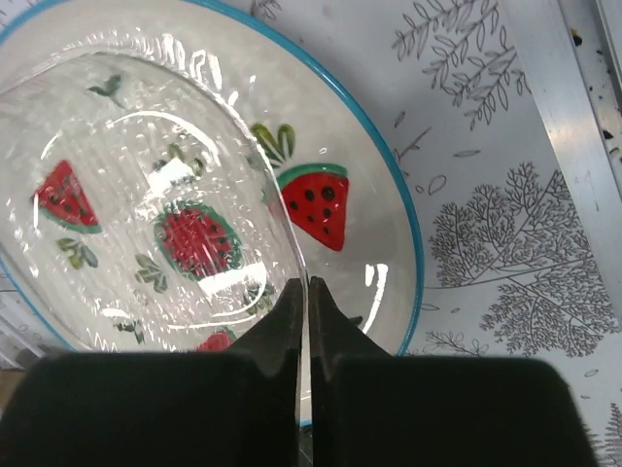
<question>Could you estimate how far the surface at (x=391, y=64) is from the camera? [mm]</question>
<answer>128</answer>
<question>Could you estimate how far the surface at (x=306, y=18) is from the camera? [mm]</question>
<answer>127</answer>
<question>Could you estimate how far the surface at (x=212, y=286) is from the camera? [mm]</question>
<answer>183</answer>
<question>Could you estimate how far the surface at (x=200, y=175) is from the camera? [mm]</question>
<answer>156</answer>
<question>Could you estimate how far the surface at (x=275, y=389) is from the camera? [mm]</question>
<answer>46</answer>
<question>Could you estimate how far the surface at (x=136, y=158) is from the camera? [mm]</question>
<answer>159</answer>
